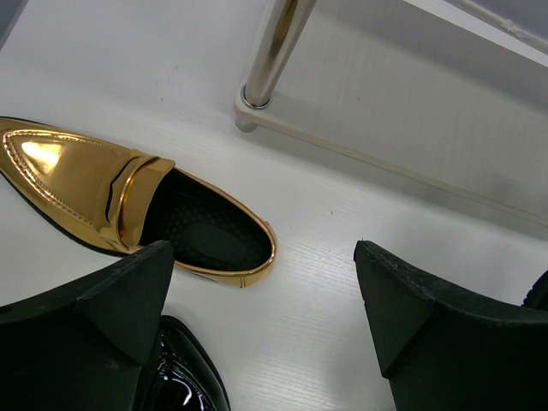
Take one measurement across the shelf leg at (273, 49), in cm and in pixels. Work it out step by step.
Physical span: about 2.4 cm
Edges: (260, 43), (288, 56)
Span in pixels = sqrt((288 - 260)^2 + (56 - 43)^2) = 31 px
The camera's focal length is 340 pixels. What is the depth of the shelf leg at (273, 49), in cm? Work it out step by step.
Depth = focal length * physical span / span in pixels = 340 * 2.4 / 31 = 26.3 cm
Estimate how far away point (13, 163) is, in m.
0.285
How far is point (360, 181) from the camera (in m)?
0.408
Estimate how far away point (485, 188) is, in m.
0.371
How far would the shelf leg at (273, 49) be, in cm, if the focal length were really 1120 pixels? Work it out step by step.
Depth = focal length * physical span / span in pixels = 1120 * 2.4 / 31 = 86.7 cm
